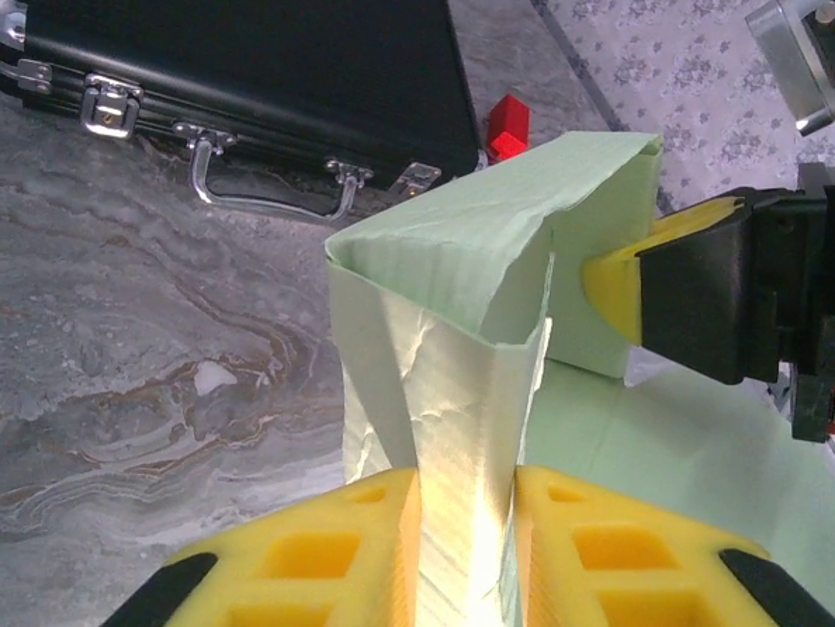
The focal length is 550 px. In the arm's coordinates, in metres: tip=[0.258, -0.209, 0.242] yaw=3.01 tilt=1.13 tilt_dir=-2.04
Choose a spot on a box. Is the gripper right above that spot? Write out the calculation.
Box: pixel (463, 248)
Spot straight below the gripper: (464, 498)
Error right in the image ≈ -0.018 m
Error up in the image ≈ 0.030 m
Image right, in the arm's axes = (cos(yaw), sin(yaw)) = (cos(3.01), sin(3.01)) = (-0.991, 0.131)
Image up, in the arm's axes = (-sin(yaw), cos(yaw)) = (-0.131, -0.991)
Move = error right * image right + error up * image up = -0.018 * (-0.991, 0.131) + 0.030 * (-0.131, -0.991) = (0.014, -0.032) m
New position = tip + move = (0.258, -0.209) + (0.014, -0.032) = (0.272, -0.241) m
Length of the move = sqrt(0.014^2 + (-0.032)^2) = 0.035 m
Lined up (within 0.02 m)? 0.035 >= 0.02, so no
